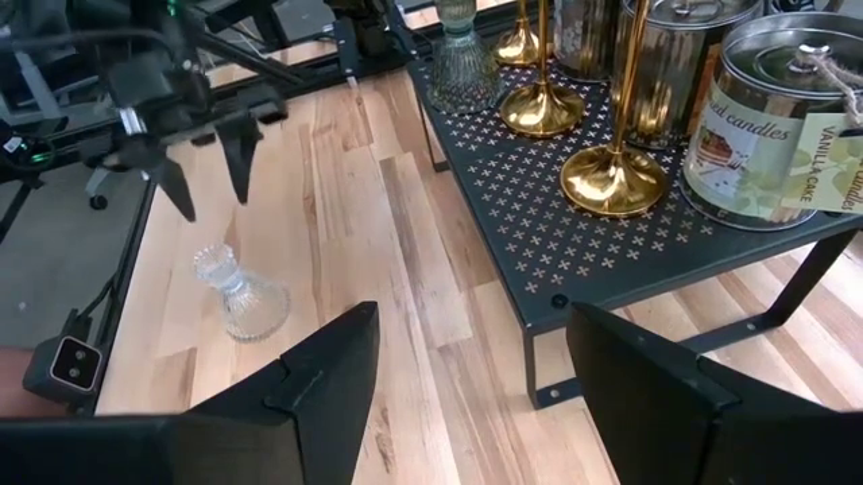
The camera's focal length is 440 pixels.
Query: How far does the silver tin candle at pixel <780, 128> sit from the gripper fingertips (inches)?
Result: 7.6
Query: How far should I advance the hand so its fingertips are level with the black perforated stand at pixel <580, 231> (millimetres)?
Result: 165
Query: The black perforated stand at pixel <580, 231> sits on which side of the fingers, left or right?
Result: right
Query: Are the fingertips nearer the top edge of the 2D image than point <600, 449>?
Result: yes
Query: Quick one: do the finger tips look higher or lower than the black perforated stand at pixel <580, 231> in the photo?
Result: lower
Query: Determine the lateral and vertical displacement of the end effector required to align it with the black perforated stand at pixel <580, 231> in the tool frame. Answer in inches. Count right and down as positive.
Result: (3.0, 1.3)
